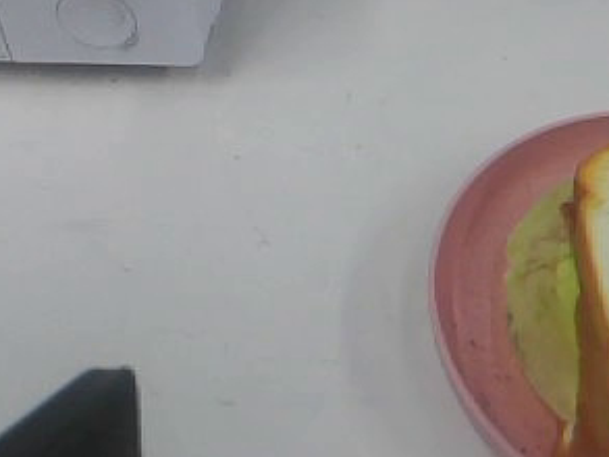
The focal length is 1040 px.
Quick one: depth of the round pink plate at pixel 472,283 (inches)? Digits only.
17.3

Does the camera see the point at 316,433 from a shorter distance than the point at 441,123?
yes

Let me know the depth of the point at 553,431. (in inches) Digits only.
15.5

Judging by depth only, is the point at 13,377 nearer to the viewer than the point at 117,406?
no

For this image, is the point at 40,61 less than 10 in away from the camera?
no

